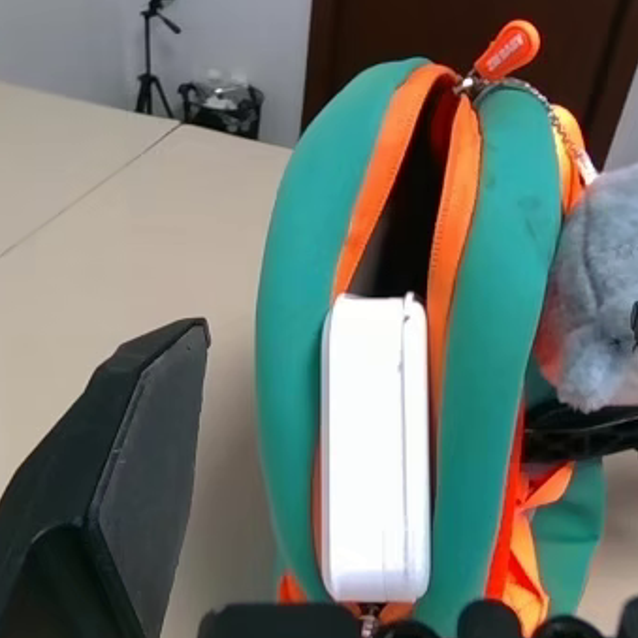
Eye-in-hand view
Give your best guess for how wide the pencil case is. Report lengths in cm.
3.0 cm
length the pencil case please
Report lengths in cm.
8.4 cm
